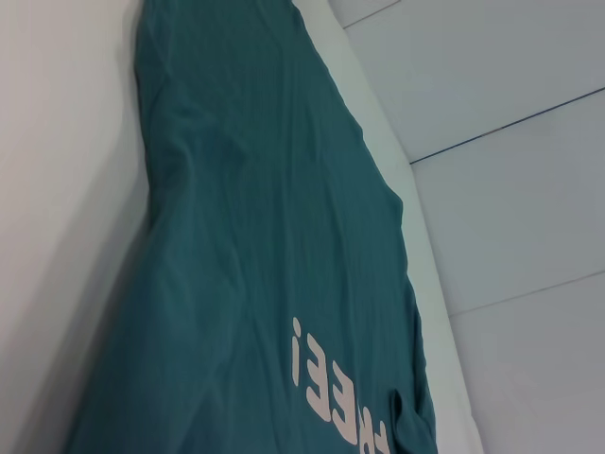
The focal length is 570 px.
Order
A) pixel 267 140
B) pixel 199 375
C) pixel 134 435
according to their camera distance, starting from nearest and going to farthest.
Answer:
1. pixel 134 435
2. pixel 199 375
3. pixel 267 140

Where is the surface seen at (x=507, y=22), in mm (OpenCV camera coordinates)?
(374, -371, 1033)

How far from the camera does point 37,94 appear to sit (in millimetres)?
224

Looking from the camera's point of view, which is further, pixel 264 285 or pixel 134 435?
pixel 264 285

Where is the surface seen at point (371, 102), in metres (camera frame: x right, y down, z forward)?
(0.137, -0.235, 1.057)

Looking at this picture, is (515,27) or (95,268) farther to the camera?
(515,27)

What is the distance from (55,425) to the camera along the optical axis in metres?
0.180

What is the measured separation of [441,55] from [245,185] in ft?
2.708

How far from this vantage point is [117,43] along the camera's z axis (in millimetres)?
294

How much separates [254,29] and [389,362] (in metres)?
0.338

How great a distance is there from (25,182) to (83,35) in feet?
0.317

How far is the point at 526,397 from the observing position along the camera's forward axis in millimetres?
956

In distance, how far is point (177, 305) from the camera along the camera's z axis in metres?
0.217

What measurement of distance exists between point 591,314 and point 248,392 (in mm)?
867

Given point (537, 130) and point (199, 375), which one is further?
point (537, 130)

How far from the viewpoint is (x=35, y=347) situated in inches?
7.22

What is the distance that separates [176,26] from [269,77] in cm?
16.3

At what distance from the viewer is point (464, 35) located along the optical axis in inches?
41.36

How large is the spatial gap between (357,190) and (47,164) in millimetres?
504

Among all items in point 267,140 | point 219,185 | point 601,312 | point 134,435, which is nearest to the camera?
point 134,435

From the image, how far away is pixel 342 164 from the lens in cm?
66.5

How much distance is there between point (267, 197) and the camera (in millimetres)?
407

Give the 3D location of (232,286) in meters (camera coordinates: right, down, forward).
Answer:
(-0.033, 0.029, 0.298)
